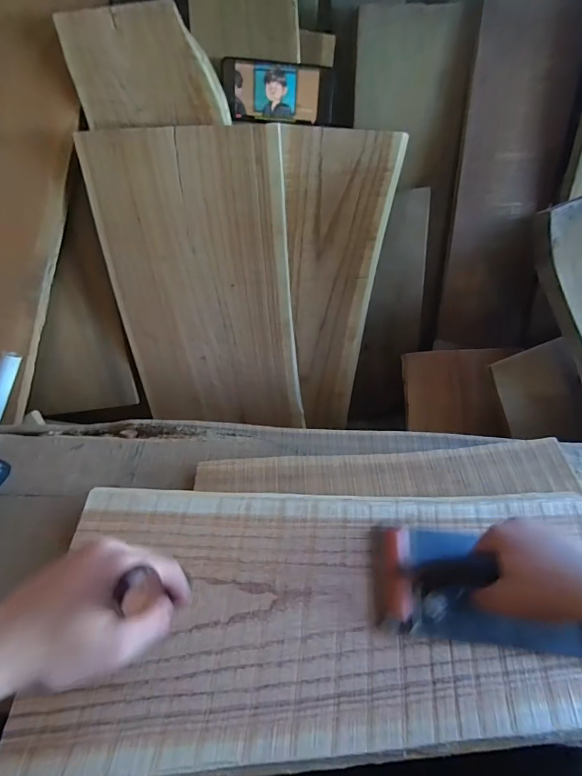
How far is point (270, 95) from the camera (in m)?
0.56
